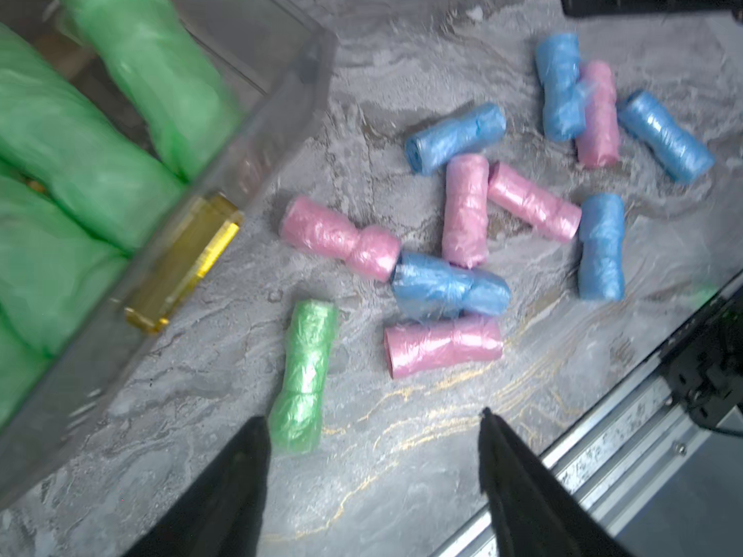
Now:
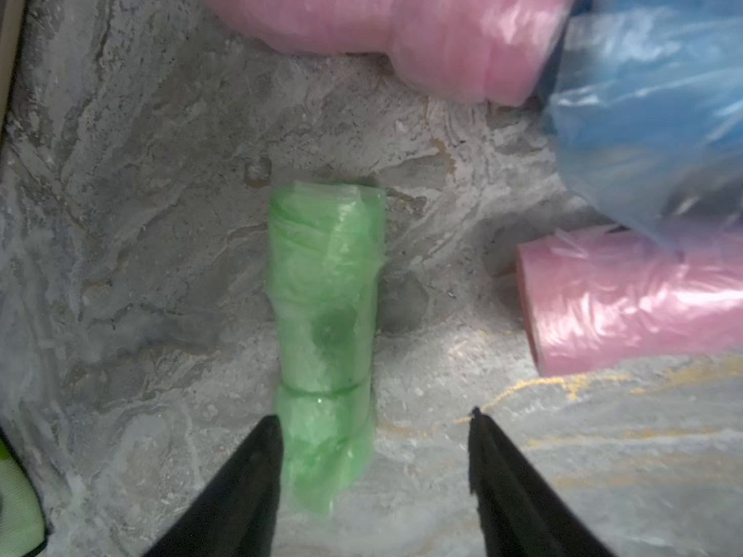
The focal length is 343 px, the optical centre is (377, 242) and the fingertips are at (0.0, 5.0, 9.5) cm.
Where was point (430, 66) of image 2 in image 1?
[360, 267]
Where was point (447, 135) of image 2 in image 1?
[359, 288]
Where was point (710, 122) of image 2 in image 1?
[428, 292]
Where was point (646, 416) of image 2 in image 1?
[431, 404]
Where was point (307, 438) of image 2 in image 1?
[297, 418]
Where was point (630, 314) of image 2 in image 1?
[417, 349]
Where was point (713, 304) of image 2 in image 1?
[438, 344]
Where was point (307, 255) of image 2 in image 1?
[312, 327]
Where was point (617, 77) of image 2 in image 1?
[407, 279]
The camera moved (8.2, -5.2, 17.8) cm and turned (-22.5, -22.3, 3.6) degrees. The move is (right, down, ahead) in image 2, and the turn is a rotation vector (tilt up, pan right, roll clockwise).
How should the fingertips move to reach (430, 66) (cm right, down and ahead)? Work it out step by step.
Match in image 1: (360, 267)
Lens distortion: small
Corrected for the turn = (360, 267) rotated by (22.5, 22.3, -3.6) degrees = (500, 120)
Disparity in x = 500 - 430 = 70 px
Pixels from centre = 500 - 377 = 123 px
Depth = (focal length * move right - pixels from centre * move ahead) / disparity = (343 * 8.2 - 123 * 17.8) / 70 = (2812.6 - 2189.4) / 70 = 623.2 / 70 = 8.9 cm
Right of the camera ~ 1.4 cm
Down from the camera ~ -4.3 cm
From the fingertips = (right, down, depth) - fingertips = (1.4, -4.3, 8.9) - (0.0, 5.0, 9.5) = (1.4, -9.3, -0.6) cm
If I closed now, would that point be between the fingertips? no
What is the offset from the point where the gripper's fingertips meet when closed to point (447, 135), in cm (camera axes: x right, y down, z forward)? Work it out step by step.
Match in image 1: (359, 288)
Lens distortion: small
Corrected for the turn = (359, 288) rotated by (22.5, 22.3, -3.6) degrees = (499, 144)
Disparity in x = 499 - 447 = 52 px
Pixels from centre = 499 - 377 = 122 px
Depth = (focal length * move right - pixels from centre * move ahead) / disparity = (343 * 8.2 - 122 * 17.8) / 52 = (2812.6 - 2171.6) / 52 = 641 / 52 = 12.3 cm
Right of the camera ~ 2.5 cm
Down from the camera ~ -3.6 cm
From the fingertips = (right, down, depth) - fingertips = (2.5, -3.6, 12.3) - (0.0, 5.0, 9.5) = (2.5, -8.6, 2.8) cm
If I closed now, would that point be between the fingertips? no
